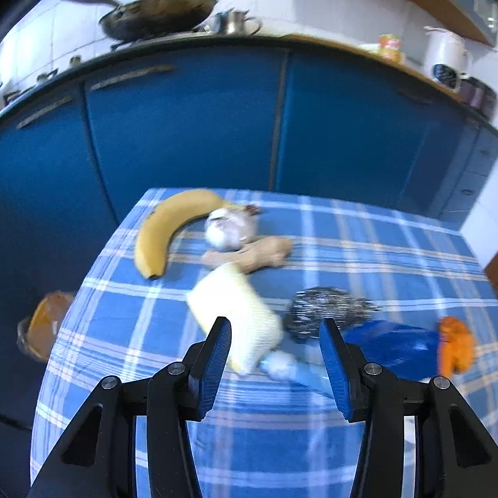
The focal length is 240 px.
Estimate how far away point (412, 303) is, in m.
0.224
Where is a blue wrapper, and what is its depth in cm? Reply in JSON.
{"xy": [393, 344], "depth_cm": 14.0}
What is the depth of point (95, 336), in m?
0.165
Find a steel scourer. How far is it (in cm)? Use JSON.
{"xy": [329, 310], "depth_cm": 16.8}
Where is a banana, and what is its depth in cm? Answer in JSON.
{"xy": [167, 226], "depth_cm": 24.1}
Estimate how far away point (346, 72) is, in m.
0.364
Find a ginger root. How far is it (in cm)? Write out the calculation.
Location: (259, 254)
Endpoints: (213, 265), (292, 247)
Span in pixels = sqrt((292 - 213)**2 + (265 - 247)**2) = 81 px
Physical span ~ 8.3 cm
Depth = focal length * physical span / span in pixels = 240 * 8.3 / 81 = 24.6 cm
